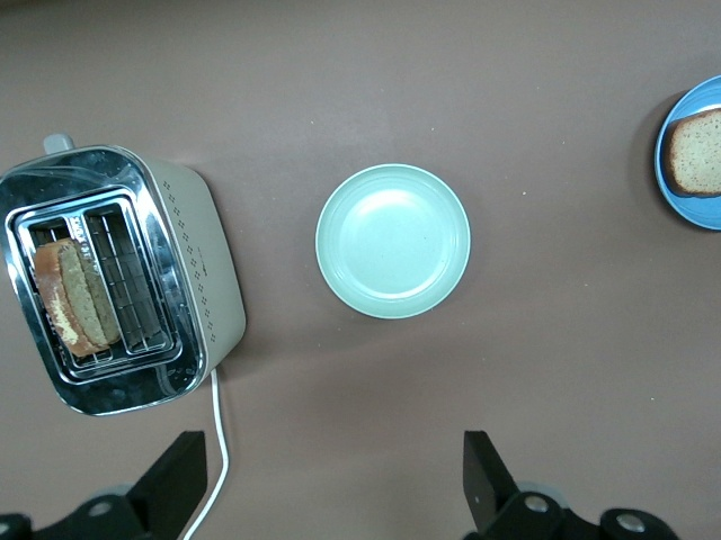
Guess how far point <504, 261> is from the lens. I need it in cm. Roughly is fine. Tell me briefly. The camera is 59 centimeters from point <504, 261>.
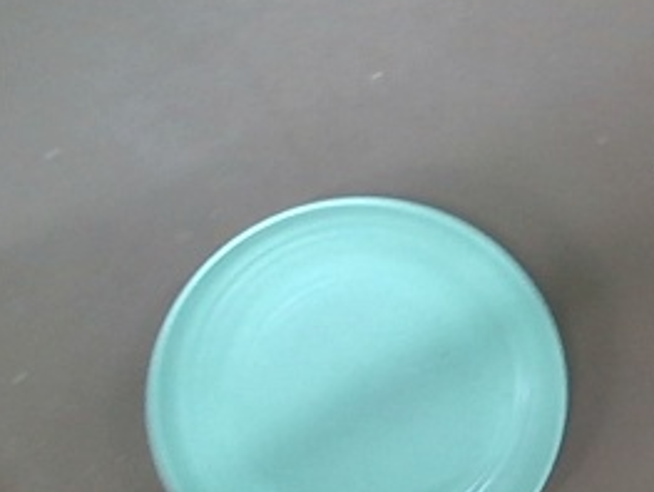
Guess how far point <580, 145> is from the lens. I need it in cm. Roughly is fine. Tell me briefly. The camera is 47 centimeters from point <580, 145>.
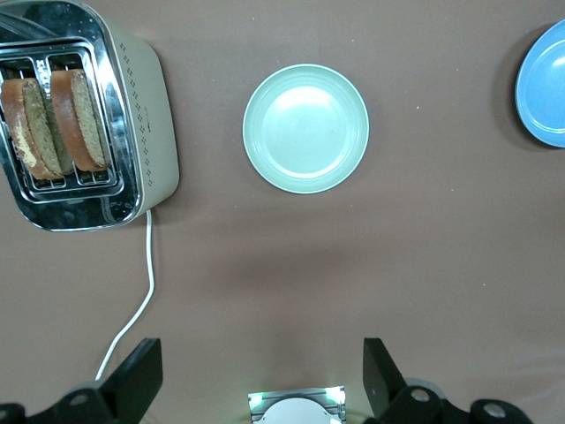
Guess how far point <218, 140> is from the lens. I need it in cm. Roughly is fine. Tell me briefly. The camera is 56 centimeters from point <218, 140>.
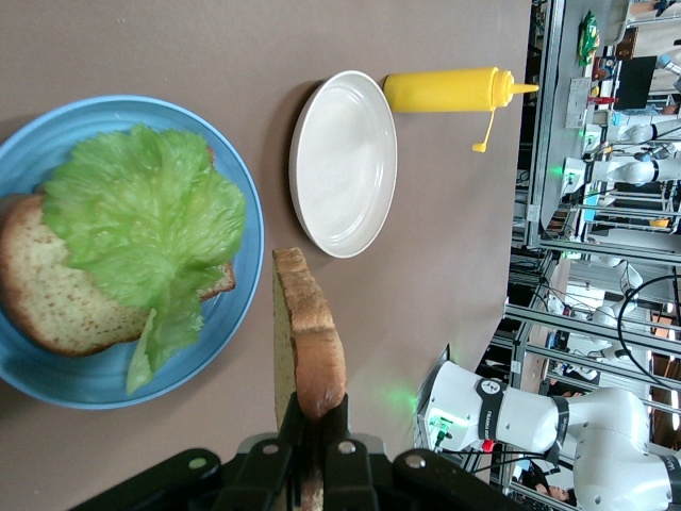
Guess how far point <163, 356> is from the lens. I need it in cm. Roughly is fine. Tell me briefly. The camera is 29 centimeters from point <163, 356>.
